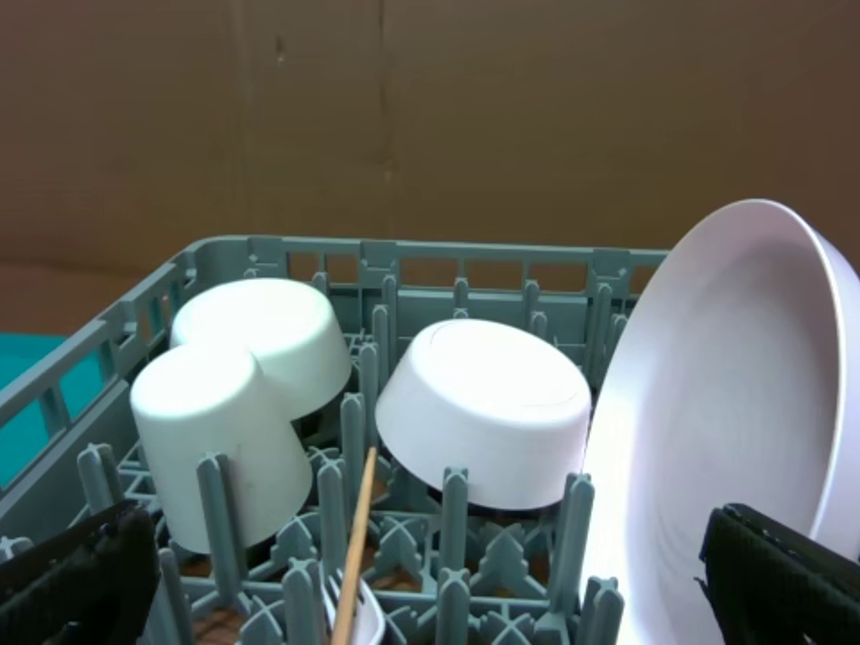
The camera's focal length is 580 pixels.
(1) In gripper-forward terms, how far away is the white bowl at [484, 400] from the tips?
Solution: Something like 162 millimetres.
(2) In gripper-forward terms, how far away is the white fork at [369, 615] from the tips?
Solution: Something like 98 millimetres.
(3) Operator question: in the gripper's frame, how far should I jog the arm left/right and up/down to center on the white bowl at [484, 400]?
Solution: The in-plane displacement from the gripper axis to the white bowl at [484, 400] amounts to 24 millimetres to the right and 77 millimetres down.
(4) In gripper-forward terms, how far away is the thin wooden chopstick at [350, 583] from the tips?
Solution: Something like 105 millimetres.
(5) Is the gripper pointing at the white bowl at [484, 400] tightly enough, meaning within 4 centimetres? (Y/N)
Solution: N
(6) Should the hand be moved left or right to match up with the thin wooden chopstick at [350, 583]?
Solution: The thin wooden chopstick at [350, 583]? left.
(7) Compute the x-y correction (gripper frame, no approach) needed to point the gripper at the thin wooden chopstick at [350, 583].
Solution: The gripper should go 34 millimetres to the left and 132 millimetres down.
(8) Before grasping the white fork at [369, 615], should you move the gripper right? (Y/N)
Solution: N
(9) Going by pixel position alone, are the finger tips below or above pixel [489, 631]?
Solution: The finger tips appear above pixel [489, 631] in the photo.
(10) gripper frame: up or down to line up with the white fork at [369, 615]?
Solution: In the end effector's frame, pointing straight at the white fork at [369, 615] requires the gripper to move down.
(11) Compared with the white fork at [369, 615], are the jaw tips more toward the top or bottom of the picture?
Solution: The jaw tips are nearer the top of the picture than the white fork at [369, 615].
